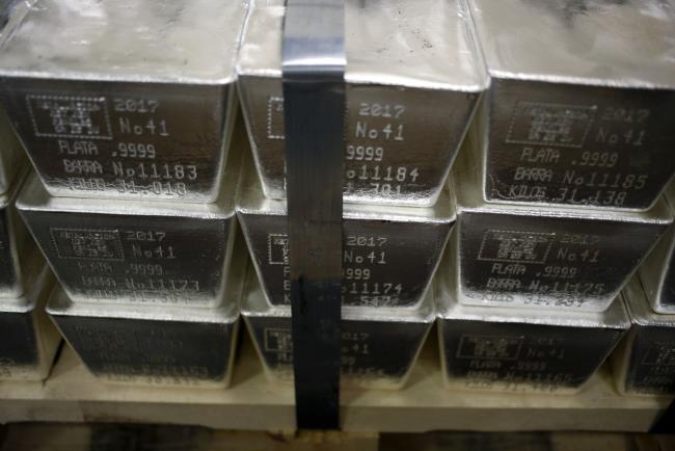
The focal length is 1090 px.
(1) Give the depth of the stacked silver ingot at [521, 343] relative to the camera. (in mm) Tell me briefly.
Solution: That's 767 mm.
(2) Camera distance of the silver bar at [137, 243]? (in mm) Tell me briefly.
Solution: About 701 mm.
